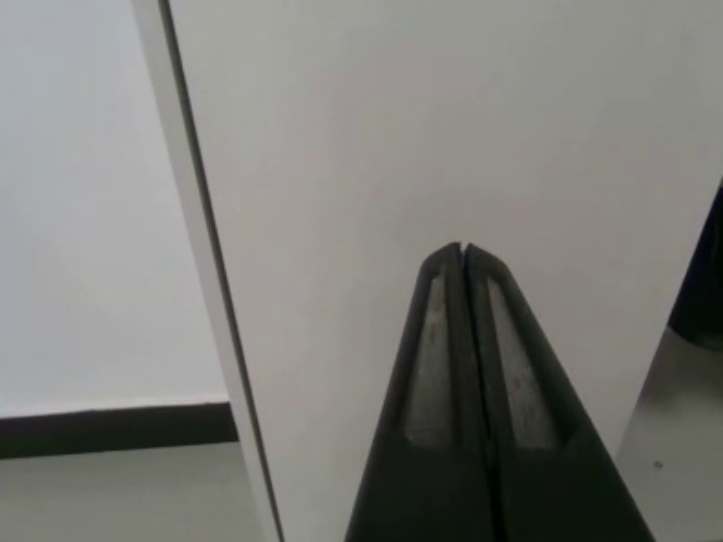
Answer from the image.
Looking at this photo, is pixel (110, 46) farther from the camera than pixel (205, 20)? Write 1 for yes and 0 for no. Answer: 1
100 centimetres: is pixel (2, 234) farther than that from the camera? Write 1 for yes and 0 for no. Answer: 0
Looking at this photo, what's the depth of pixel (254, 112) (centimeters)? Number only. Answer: 21.6
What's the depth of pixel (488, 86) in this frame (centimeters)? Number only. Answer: 21.9
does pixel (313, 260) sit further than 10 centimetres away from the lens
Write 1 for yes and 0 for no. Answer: 1
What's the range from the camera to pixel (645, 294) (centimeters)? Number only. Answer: 29.2
